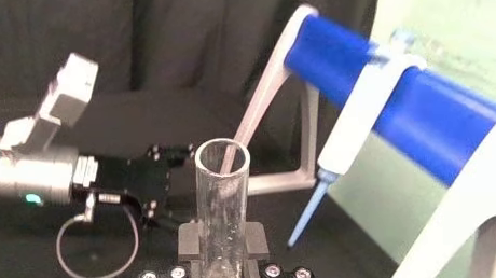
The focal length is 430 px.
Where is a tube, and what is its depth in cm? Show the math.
Position in the image: (222, 160)
Edges: (200, 231), (244, 231)
Size in the image = 244 - 200 = 44 px
Real size: about 1.4 cm
Depth = focal length * real size / size in the image = 430 * 1.4 / 44 = 13.7 cm
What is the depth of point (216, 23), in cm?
84.7
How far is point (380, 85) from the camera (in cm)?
36.3
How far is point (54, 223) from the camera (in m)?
0.515
